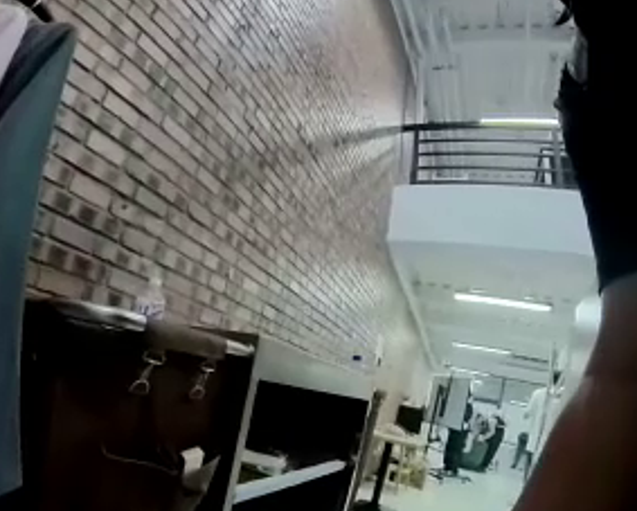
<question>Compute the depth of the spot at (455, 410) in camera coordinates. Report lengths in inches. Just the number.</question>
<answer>187</answer>
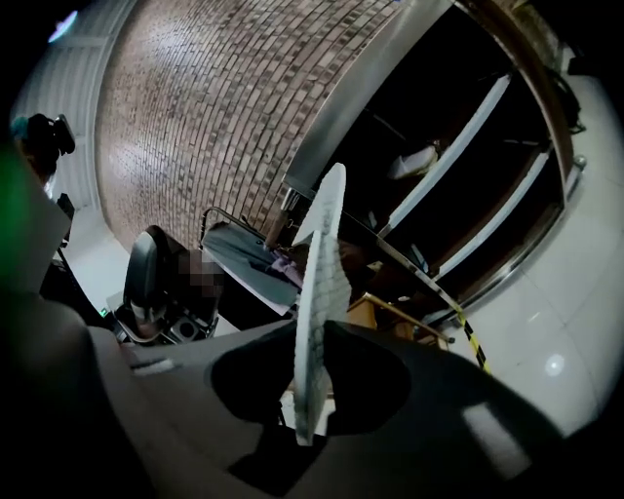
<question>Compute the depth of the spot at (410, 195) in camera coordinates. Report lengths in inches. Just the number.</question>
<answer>13</answer>
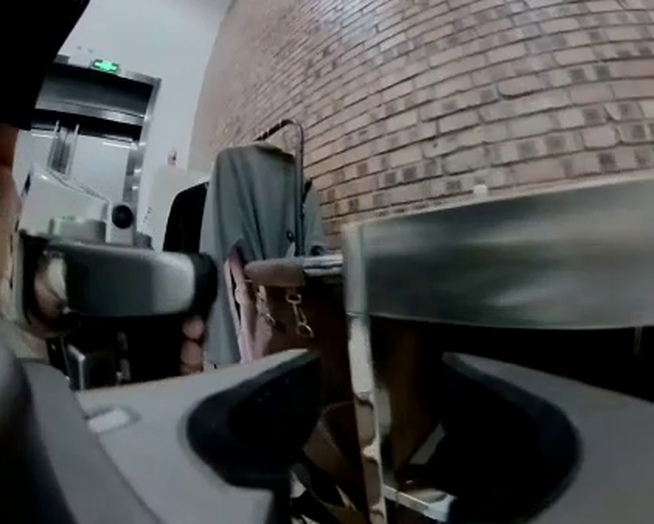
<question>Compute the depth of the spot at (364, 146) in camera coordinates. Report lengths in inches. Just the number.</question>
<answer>29</answer>
